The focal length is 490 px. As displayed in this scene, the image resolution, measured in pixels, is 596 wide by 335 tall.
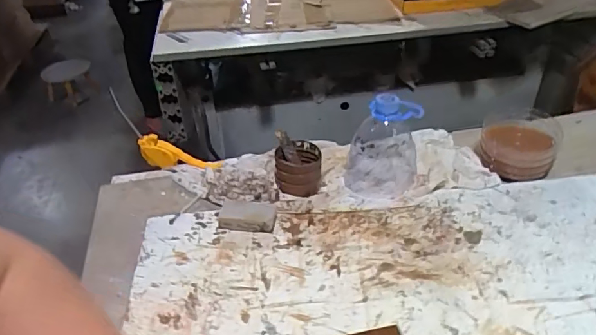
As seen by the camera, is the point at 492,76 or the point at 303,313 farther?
the point at 492,76

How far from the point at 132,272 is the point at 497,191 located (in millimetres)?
484

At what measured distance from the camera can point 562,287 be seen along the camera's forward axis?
53.0 cm

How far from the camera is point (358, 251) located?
58.6 centimetres

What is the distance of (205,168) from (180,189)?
0.06 meters

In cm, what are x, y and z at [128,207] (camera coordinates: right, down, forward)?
(-23.8, 5.6, 68.3)

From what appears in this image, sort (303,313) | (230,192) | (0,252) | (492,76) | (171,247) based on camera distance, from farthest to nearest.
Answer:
(492,76)
(230,192)
(171,247)
(303,313)
(0,252)

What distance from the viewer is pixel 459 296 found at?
528 mm

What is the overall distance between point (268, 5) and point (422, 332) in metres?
1.21

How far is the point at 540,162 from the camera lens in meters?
0.65

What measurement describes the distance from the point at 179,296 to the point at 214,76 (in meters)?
1.56

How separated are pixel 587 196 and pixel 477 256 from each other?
0.19 meters

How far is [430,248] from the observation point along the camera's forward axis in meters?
0.58

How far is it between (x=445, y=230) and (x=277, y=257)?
0.21m

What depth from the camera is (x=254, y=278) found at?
22.07 inches

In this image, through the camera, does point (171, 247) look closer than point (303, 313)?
No

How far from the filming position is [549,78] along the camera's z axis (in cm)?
174.6

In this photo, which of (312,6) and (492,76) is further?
(492,76)

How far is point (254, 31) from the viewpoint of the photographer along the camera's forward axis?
4.256ft

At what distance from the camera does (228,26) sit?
1.33 m

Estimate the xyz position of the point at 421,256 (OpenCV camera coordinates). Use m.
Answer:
(0.146, 0.105, 0.574)

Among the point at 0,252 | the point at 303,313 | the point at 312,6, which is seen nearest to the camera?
the point at 0,252

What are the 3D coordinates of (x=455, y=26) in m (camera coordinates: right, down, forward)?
(0.422, -0.379, 1.304)
